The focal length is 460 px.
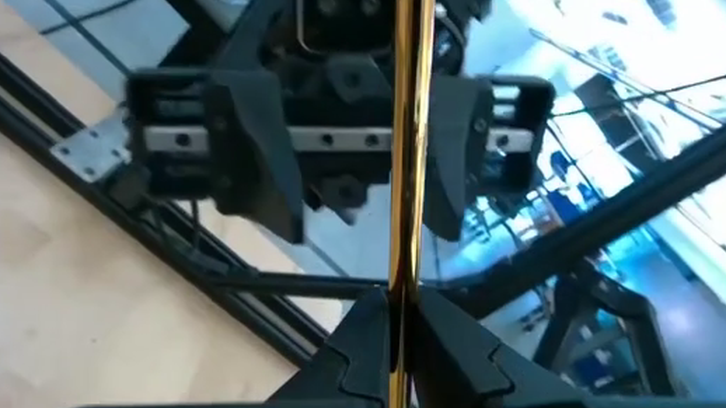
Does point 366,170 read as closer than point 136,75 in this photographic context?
No

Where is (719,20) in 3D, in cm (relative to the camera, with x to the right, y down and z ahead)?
(192.1, -98.8, 252.4)

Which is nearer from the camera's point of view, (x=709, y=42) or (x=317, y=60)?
(x=317, y=60)

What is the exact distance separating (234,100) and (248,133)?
0.057 ft

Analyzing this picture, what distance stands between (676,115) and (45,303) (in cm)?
320.4

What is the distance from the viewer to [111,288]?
1.444ft

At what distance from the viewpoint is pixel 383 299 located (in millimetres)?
97

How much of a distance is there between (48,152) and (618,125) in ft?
9.951

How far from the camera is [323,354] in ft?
0.231

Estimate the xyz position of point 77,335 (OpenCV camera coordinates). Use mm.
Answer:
(-252, 116, 386)

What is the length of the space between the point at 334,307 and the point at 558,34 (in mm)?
2618

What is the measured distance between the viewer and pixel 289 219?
134mm

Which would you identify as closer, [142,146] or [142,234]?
[142,146]

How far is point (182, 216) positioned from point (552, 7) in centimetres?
275.8

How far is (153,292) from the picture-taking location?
0.477 metres

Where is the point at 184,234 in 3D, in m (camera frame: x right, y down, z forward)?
(-0.215, 0.037, 0.537)

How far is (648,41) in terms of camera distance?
2638 mm

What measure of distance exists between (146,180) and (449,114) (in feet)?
0.434

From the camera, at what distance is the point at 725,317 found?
10.564 ft

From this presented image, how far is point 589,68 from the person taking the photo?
2748 millimetres

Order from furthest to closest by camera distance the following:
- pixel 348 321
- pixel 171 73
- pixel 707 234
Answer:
pixel 707 234
pixel 171 73
pixel 348 321

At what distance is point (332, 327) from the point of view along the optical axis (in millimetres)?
674

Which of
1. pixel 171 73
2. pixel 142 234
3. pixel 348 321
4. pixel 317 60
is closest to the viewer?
pixel 348 321
